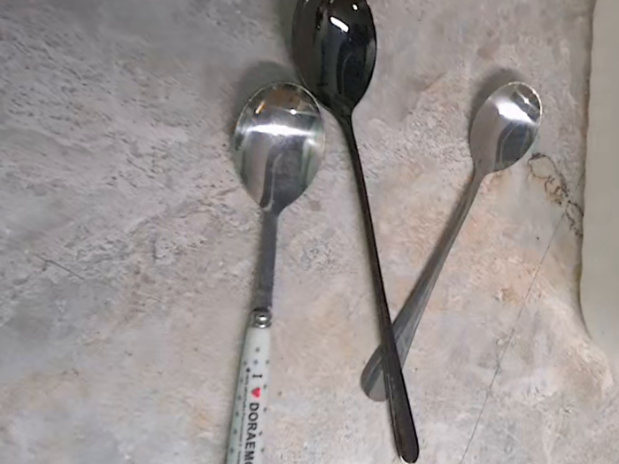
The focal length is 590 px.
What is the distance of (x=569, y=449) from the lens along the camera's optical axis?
12.28 inches

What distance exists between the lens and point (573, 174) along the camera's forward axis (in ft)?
1.020

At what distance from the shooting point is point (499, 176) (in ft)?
0.988

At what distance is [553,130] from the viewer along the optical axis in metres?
0.307

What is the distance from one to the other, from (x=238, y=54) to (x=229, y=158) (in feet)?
0.139

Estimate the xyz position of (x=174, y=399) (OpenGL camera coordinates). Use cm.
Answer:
(-4.9, -6.2, -27.0)

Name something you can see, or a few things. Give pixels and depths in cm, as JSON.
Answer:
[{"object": "plain steel spoon", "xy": [504, 130], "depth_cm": 28.4}, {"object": "black spoon", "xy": [338, 37], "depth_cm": 25.5}]

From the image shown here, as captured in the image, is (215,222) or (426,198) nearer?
(215,222)

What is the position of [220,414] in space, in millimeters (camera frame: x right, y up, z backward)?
(-32, -70, -274)

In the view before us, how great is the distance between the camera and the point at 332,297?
283mm

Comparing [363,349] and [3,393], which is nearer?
[3,393]

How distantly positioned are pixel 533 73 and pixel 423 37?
67mm

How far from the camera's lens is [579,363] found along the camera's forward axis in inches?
12.33

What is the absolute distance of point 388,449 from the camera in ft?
0.952

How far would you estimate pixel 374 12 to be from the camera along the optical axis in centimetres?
28.5

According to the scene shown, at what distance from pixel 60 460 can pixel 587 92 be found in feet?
0.957

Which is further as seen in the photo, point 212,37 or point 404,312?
point 404,312

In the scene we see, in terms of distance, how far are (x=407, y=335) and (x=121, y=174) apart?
5.45 inches
